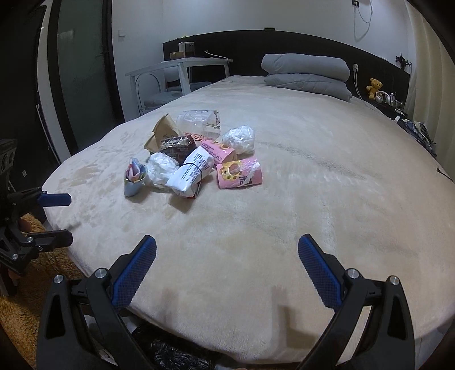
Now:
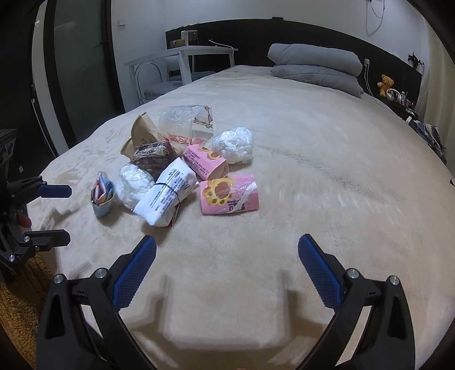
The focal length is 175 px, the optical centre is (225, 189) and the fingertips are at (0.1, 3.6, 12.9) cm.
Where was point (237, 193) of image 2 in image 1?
[245, 171]
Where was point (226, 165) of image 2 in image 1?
[235, 154]
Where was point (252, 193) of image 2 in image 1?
[257, 170]
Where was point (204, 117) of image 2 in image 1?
[212, 120]
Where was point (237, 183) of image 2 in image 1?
[245, 164]
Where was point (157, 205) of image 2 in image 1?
[187, 178]
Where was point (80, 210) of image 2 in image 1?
[107, 194]
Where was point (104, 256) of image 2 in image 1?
[136, 225]
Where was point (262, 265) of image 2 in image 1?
[269, 219]
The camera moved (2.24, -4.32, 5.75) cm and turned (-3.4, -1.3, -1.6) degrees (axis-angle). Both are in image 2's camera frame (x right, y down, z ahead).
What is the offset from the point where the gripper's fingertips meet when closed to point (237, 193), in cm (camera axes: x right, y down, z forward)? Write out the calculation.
Same point in image 1: (245, 171)
Lens distortion: small
Corrected for the turn = (245, 171) rotated by (3.4, 1.3, 1.6) degrees = (250, 161)
Disparity in y = 161 - 193 = -32 px
Pixels from centre = 161 - 189 = -28 px
Depth = (focal length * move down - pixels from centre * move ahead) / disparity = (175 * (-4.32) - (-28) * 5.75) / (-32) = (-756 - (-161)) / (-32) = -595 / (-32) = 18.6 cm
Right of the camera = (x - centre x) * depth / focal length = (237 - 225) * 18.6 / 175 = 1.3 cm
Down from the camera = (y - centre y) * depth / focal length = (193 - 189) * 18.6 / 175 = 0.4 cm
From the fingertips = (right, down, depth) - fingertips = (1.3, 0.4, 18.6) - (0.1, 3.6, 12.9) = (1.2, -3.2, 5.7) cm
If I closed now, would that point be between the fingertips? no
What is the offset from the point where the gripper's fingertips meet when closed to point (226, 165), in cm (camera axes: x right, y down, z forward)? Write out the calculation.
Same point in image 1: (235, 154)
Lens distortion: small
Corrected for the turn = (235, 154) rotated by (3.4, 1.3, 1.6) degrees = (240, 143)
Disparity in y = 143 - 165 = -22 px
Pixels from centre = 143 - 189 = -46 px
Depth = (focal length * move down - pixels from centre * move ahead) / disparity = (175 * (-4.32) - (-46) * 5.75) / (-22) = (-756 - (-264.5)) / (-22) = -491.5 / (-22) = 22.3 cm
Right of the camera = (x - centre x) * depth / focal length = (226 - 225) * 22.3 / 175 = 0.1 cm
Down from the camera = (y - centre y) * depth / focal length = (165 - 189) * 22.3 / 175 = -3.1 cm
From the fingertips = (right, down, depth) - fingertips = (0.1, -3.1, 22.3) - (0.1, 3.6, 12.9) = (0.0, -6.7, 9.4) cm
If I closed now, would that point be between the fingertips? no
